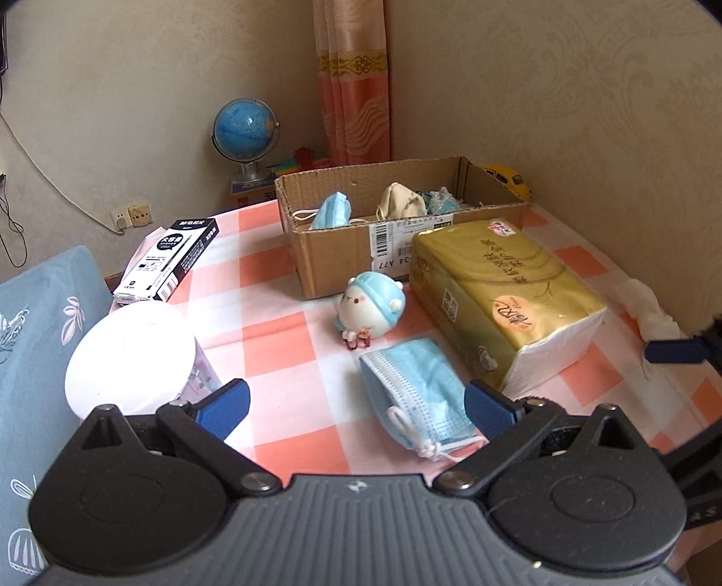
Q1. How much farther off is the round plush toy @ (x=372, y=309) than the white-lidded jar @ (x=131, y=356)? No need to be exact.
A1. 7 cm

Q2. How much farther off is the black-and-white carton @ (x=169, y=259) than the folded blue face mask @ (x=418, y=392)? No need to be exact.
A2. 15 cm

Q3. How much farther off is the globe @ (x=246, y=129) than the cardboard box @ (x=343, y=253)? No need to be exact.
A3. 61 cm

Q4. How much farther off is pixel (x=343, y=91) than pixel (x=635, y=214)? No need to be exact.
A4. 44 cm

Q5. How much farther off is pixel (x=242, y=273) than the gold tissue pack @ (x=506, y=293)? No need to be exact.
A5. 14 cm

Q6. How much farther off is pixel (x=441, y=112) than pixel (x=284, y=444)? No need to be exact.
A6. 40 cm

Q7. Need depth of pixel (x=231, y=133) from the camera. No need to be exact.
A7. 87 cm

